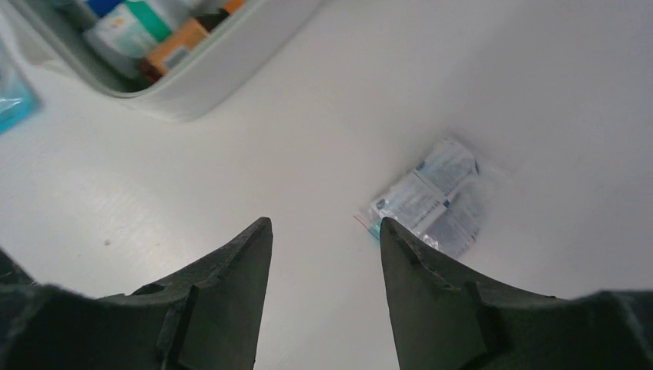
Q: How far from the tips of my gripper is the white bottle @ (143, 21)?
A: 9.2 in
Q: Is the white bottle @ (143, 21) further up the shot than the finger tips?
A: yes
